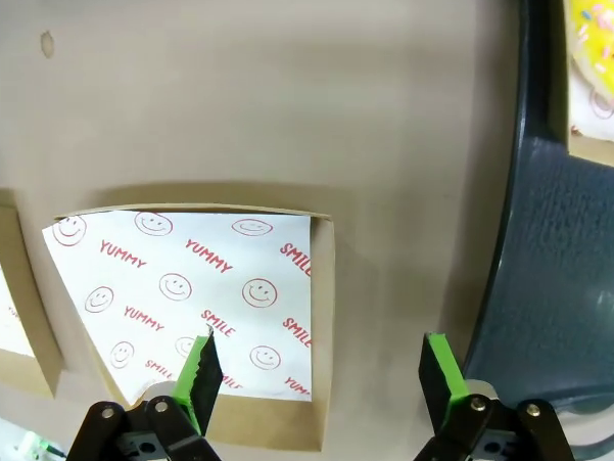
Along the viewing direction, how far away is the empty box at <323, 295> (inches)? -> 7.4 inches.
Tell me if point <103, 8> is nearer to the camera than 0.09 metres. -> Nope.
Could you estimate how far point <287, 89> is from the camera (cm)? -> 15.2 centimetres.
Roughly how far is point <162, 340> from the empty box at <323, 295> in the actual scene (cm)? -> approx 10.0 centimetres
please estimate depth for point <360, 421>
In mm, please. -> It's 220 millimetres away.
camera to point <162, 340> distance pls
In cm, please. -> Estimated at 20.1 centimetres.
